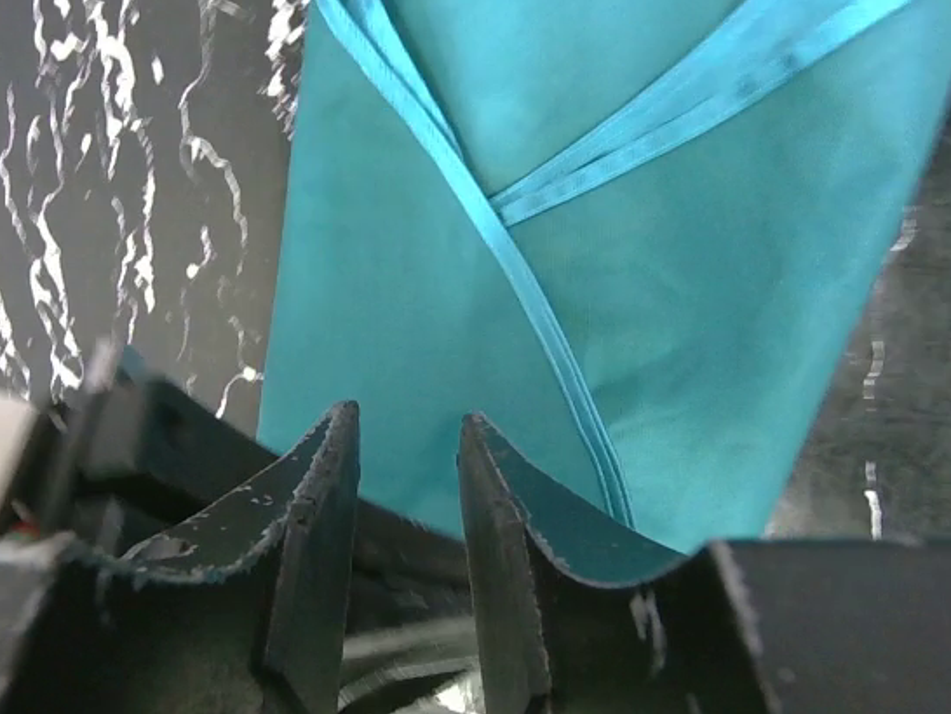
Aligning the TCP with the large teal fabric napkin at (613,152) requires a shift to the right.
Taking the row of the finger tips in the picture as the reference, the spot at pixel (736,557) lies below it.
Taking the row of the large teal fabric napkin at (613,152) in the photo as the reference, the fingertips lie below it.
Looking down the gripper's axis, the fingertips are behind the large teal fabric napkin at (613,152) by 12.7 centimeters.
